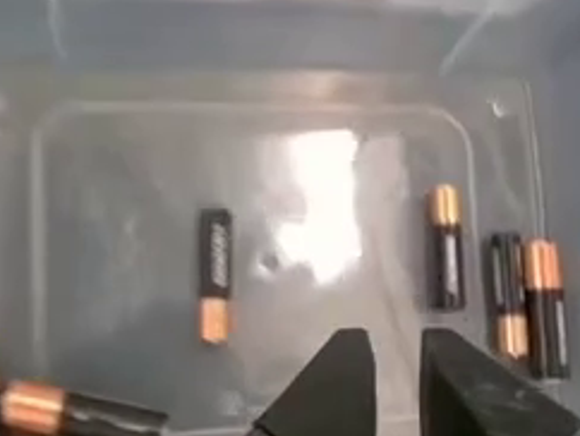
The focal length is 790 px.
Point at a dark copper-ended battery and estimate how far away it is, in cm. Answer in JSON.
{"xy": [444, 219], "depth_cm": 27.8}
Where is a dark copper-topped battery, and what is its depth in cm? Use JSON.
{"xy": [109, 427], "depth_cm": 24.5}
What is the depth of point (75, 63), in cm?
27.2
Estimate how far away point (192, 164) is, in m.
0.273
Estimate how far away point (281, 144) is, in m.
0.280
